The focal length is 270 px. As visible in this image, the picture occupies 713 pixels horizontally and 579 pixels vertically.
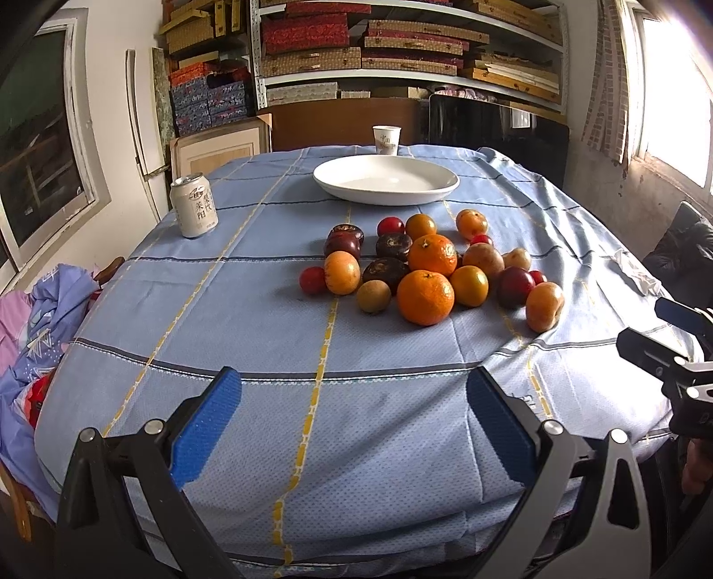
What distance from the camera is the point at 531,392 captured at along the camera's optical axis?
14.7cm

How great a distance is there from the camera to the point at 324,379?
0.580 feet

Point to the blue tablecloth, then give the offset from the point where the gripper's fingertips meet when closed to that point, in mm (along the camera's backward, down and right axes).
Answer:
(268, 312), offset (-112, -18, -77)

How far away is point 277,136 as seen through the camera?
1.308 metres

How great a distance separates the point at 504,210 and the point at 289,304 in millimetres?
402

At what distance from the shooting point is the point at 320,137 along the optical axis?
1.331m

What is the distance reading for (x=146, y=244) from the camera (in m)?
0.358

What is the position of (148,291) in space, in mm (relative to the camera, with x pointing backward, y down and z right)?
(-271, -2, -253)

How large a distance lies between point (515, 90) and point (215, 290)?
1846 mm

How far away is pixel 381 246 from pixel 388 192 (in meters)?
0.107

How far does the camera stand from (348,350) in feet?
0.658

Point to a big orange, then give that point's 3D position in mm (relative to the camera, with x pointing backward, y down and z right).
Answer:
(426, 298), at (-204, 3, 56)

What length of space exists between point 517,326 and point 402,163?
45.1cm

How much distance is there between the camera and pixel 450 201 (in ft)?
1.424

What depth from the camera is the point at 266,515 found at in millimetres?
98

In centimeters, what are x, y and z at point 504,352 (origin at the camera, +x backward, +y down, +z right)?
(-17.6, 4.3, 11.1)

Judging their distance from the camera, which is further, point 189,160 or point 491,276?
point 189,160

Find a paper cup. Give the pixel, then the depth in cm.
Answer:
(387, 140), 61.9 cm

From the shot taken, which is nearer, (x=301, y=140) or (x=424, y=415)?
(x=424, y=415)

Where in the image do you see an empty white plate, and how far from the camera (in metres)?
[386,180], 0.510 metres

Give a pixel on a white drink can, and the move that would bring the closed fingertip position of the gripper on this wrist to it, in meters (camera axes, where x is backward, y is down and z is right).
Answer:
(194, 205), offset (-0.206, -0.163, -0.229)
